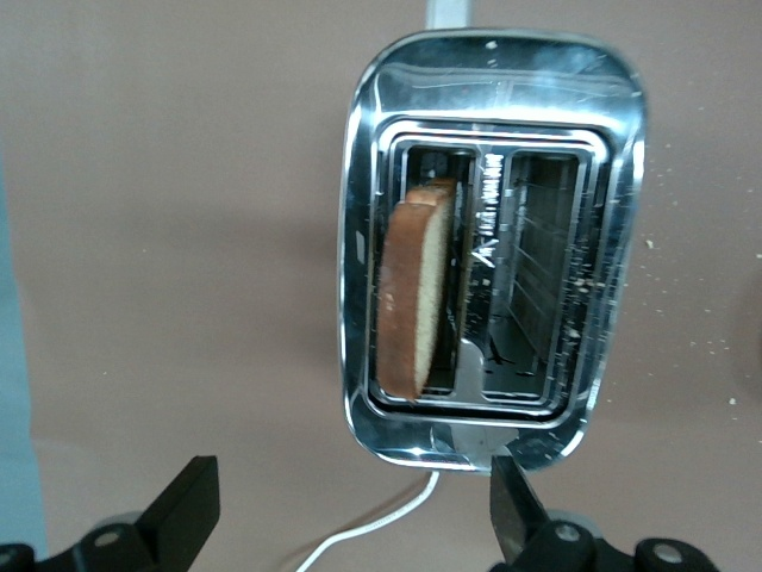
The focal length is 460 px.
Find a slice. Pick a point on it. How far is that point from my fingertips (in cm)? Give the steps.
Where the fingertips would meet: at (356, 465), depth ≈ 16.4 cm
Slice: at (413, 256), depth ≈ 20.4 cm
Ahead = object depth − fingertip depth = 20.4 − 16.4 = 4.0 cm
Right of the fingertips ≈ 2.3 cm
Down from the fingertips ≈ -7.7 cm
Total distance = √(ahead² + right² + down²) = √(4.0² + 2.3² + (-7.7)²) = 9.0 cm
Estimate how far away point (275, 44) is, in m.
0.387
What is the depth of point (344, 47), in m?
0.384
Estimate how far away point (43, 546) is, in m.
0.563
